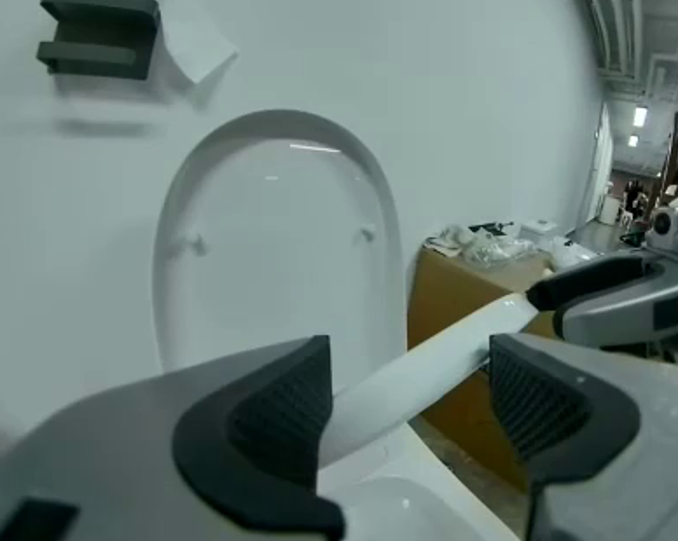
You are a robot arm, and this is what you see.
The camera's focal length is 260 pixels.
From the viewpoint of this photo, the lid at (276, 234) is 38.1 centimetres away.
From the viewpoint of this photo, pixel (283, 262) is 39.8 centimetres away.
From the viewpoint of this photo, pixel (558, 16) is 76.0 centimetres away.
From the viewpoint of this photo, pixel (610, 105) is 228.8 centimetres away.
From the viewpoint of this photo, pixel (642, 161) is 255.5 centimetres away.
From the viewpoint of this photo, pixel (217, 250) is 34.9 centimetres away.
